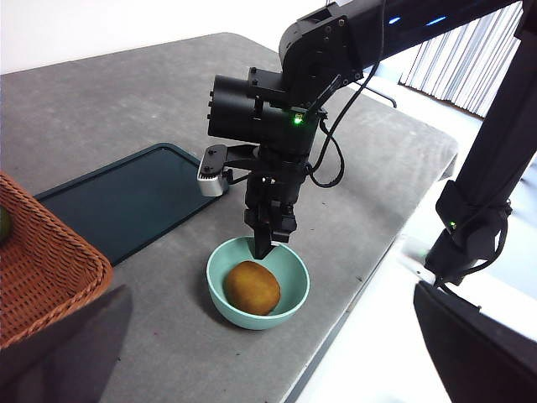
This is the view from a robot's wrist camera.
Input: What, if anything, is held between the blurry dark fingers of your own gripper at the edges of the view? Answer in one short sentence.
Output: My gripper's fingers look wide apart and don't appear to be holding anything.
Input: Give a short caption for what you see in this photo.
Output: Black robot arm reaching into a mint-teal bowl
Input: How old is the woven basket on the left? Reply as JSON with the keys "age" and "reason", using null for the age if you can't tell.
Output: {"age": null, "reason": "The basket's age can't be told from a photo."}
Input: Is the tool tip left of the brown wicker basket @ (41, 269)?
Output: no
Input: How far from the tips of my gripper is the mint-teal bowl @ (213, 289)? Give it in centimetres.
Output: 30.9
Input: Left or right: where is the orange-brown fruit @ (251, 287) relative to the jaws?
Output: left
